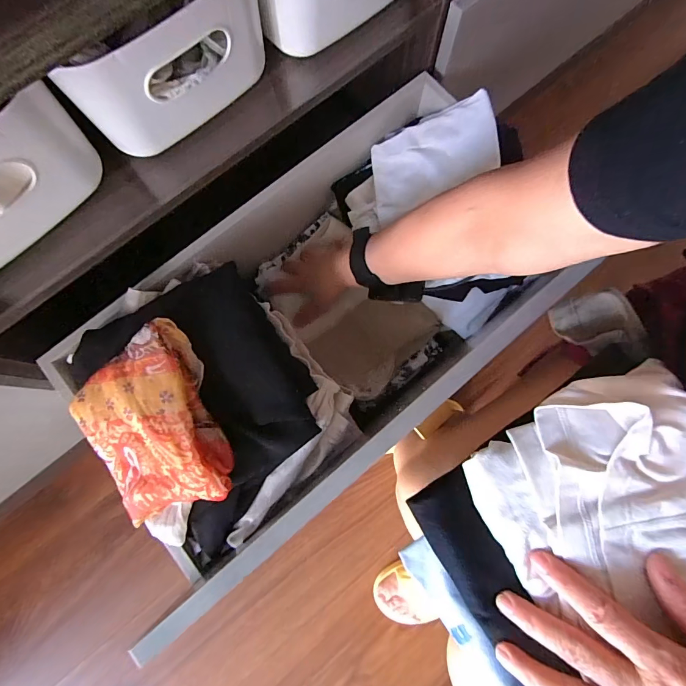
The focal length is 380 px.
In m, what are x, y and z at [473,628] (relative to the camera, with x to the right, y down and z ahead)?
(0.091, 0.200, 0.267)

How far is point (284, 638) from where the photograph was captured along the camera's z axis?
65.5 centimetres

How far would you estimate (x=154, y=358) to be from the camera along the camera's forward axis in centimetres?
34.7

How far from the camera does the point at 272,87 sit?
1.333 ft

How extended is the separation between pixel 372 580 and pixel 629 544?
0.529m

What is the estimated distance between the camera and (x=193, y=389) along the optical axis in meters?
0.368

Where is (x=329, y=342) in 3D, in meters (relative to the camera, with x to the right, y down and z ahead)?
(-0.019, -0.001, 0.538)

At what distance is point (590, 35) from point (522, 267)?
2.484 feet

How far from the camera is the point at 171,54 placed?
30.3 centimetres

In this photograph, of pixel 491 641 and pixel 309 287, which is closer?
pixel 491 641

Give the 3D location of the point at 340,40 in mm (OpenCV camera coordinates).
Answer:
(-2, -323, 407)

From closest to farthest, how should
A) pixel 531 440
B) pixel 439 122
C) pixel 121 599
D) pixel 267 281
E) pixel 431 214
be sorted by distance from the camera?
pixel 531 440 < pixel 431 214 < pixel 439 122 < pixel 267 281 < pixel 121 599

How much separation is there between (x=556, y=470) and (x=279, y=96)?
1.424ft

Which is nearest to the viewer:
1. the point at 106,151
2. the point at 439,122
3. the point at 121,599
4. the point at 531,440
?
the point at 531,440

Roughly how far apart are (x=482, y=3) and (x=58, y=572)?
3.433 feet

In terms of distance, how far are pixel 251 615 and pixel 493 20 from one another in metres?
0.964

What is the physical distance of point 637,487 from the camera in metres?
0.239

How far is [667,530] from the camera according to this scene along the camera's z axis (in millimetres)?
234

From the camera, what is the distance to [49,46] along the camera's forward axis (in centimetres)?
21.3

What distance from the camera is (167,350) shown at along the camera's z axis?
351mm

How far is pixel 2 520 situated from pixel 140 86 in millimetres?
757

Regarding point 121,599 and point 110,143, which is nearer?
point 110,143

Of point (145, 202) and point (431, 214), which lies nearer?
point (431, 214)
